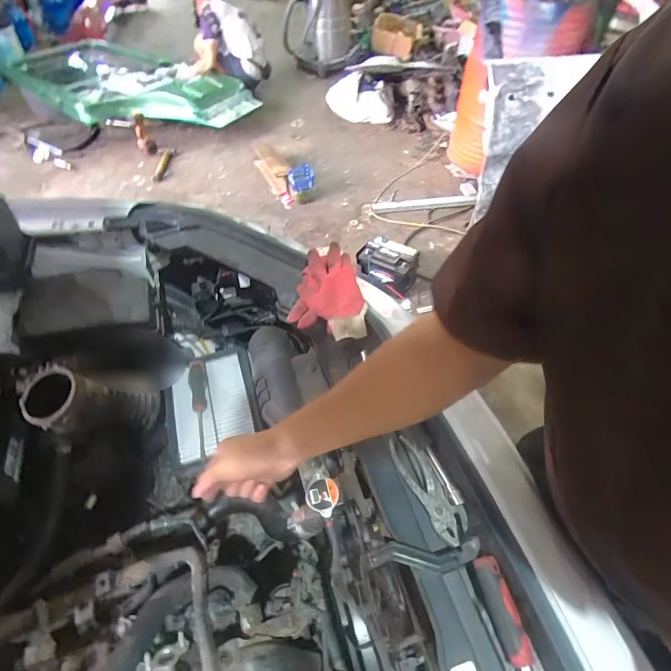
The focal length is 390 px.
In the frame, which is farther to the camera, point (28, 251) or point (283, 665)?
point (28, 251)

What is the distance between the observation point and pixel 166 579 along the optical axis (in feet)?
1.629

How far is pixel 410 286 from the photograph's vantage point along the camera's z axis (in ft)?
6.246

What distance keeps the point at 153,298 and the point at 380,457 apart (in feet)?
1.815

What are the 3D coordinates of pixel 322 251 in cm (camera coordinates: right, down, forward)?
(-2.6, -16.6, 76.1)

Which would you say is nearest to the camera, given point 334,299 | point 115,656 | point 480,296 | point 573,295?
point 573,295

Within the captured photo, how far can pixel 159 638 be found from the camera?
0.472 metres

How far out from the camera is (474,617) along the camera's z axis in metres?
0.444

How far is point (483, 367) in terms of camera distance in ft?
1.220

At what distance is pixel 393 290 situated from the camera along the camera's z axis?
1.875 m

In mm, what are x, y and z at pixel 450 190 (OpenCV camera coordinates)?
(731, -917, 2446)

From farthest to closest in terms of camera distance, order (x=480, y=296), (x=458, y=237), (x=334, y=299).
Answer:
(x=458, y=237) > (x=334, y=299) > (x=480, y=296)

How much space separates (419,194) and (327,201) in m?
0.582

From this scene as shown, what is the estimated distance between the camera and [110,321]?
0.710 metres

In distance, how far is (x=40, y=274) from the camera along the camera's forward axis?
76.3cm

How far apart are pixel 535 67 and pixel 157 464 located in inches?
84.98

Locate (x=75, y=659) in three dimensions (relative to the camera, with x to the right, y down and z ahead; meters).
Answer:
(-0.287, 0.357, 0.426)

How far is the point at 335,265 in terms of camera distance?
71.8cm

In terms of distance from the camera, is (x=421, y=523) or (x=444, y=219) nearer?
(x=421, y=523)

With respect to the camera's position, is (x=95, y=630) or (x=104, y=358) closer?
(x=95, y=630)

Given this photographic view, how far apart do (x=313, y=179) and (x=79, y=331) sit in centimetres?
202.3

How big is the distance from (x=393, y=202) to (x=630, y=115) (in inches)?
90.24

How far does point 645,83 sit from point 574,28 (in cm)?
242.3
